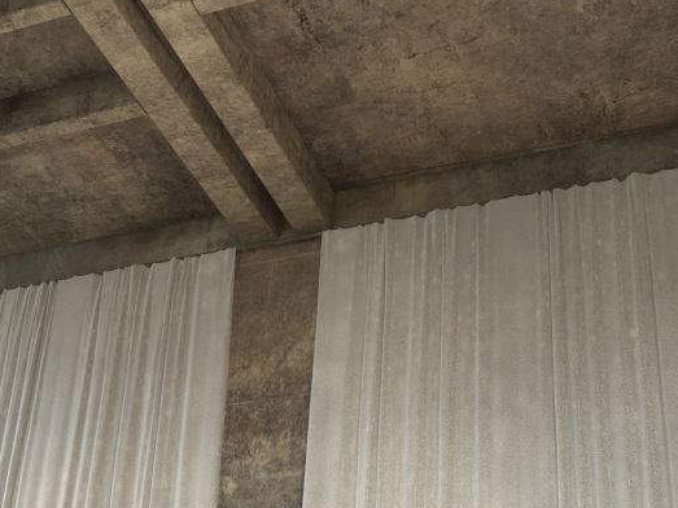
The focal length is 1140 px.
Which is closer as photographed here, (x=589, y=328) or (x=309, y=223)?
(x=589, y=328)

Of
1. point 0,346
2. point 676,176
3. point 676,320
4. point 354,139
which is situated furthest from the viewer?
point 0,346

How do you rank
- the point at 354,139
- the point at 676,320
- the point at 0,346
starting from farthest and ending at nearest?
the point at 0,346 > the point at 354,139 > the point at 676,320

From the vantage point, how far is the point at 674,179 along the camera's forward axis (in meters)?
11.9

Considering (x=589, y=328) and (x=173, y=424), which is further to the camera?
(x=173, y=424)

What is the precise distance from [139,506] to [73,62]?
15.4 ft

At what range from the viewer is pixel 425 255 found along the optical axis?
40.7 feet

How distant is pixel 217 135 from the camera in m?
12.4

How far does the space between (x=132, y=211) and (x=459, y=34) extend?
4.82 metres

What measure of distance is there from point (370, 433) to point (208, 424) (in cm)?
192

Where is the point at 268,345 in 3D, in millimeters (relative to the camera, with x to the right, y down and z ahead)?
(-784, 1024, 12732)

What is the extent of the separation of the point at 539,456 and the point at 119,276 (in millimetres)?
5825

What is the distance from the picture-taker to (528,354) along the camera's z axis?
1132 centimetres

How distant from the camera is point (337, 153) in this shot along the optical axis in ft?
42.9

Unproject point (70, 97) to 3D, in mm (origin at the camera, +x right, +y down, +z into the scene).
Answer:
(-2804, -1611, 12155)

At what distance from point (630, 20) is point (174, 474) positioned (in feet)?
21.3

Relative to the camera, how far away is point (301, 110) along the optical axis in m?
12.5

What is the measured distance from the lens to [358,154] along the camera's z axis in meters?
13.1

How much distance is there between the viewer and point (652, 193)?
11.9m

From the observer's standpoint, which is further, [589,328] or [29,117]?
[29,117]

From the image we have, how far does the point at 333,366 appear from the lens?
12074mm

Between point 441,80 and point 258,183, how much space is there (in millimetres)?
2505

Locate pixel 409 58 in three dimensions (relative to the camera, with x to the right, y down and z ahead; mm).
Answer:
(699, -1932, 11823)
